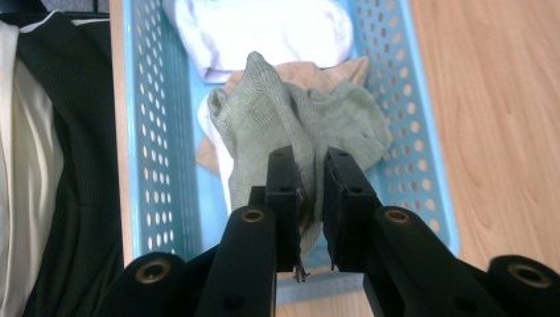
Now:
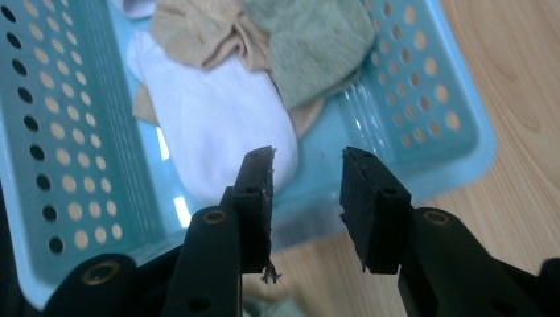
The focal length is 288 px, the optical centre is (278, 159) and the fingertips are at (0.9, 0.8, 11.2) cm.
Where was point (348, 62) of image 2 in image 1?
[368, 160]
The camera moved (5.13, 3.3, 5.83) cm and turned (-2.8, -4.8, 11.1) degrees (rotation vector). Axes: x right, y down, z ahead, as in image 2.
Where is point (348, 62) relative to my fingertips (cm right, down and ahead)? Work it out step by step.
In image 1: (368, 160)
Lens distortion: small
Without the rotation = (368, 160) rotated by (2.8, 4.8, -11.1) degrees = (392, 125)
Parallax in y = 125 − 62 = 63 px
Pixels from centre = 125 − 159 = -34 px
Depth = (focal length × move down − pixels from centre × move ahead) ÷ parallax = (288 × 3.3 − (-34) × 5.83) ÷ 63 = (950.4 − (-198.22)) ÷ 63 = 1148.62 ÷ 63 = 18.2 cm
Right of the camera = (x − centre x) × depth ÷ focal length = (348 − 278) × 18.2 ÷ 288 = 4.4 cm
Down from the camera = (y − centre y) × depth ÷ focal length = (62 − 159) × 18.2 ÷ 288 = -6.1 cm
From the fingertips = (right, down, depth) − fingertips = (4.4, -6.1, 18.2) − (0.9, 0.8, 11.2) = (3.5, -6.9, 7.0) cm
Is that point where the fingertips would close? no
